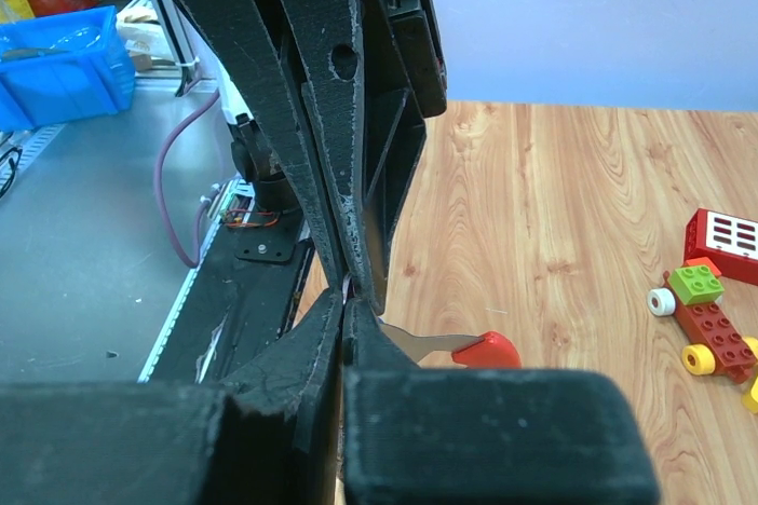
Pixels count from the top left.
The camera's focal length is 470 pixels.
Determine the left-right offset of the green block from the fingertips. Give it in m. 0.319 m right to line up with the green block.
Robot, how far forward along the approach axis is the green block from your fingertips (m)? The green block is 0.170 m ahead.
